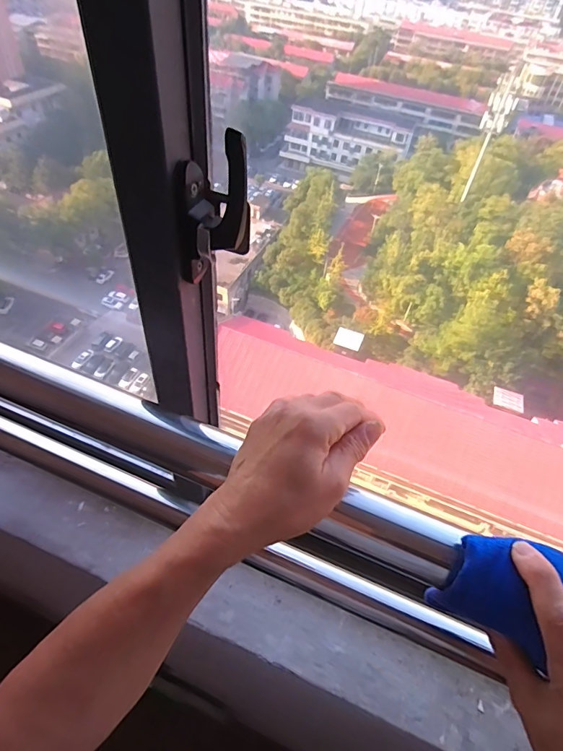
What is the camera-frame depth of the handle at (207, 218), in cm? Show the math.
Edges: (230, 127), (191, 283)
Real size parallel to the image plane ≈ 10.9 cm
Size in pixels = √((230 - 191)² + (283 - 127)²) = 161 px
Focal length ≈ 430 px
Depth = focal length · real size / size in pixels = 430 · 10.9 / 161 = 29.1 cm
